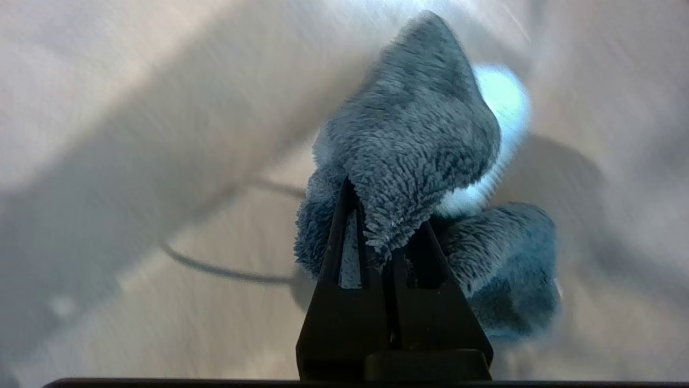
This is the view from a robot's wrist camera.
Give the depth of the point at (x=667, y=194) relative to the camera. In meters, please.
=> The camera is 0.179 meters from the point at (x=667, y=194).
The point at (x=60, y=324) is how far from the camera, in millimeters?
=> 266 millimeters.
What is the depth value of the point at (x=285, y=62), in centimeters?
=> Close to 19.2 centimeters.
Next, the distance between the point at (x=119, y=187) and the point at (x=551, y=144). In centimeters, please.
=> Estimated: 26.1 centimeters.
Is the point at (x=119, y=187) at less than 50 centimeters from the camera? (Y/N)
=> Y
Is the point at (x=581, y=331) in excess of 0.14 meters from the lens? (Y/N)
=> Y
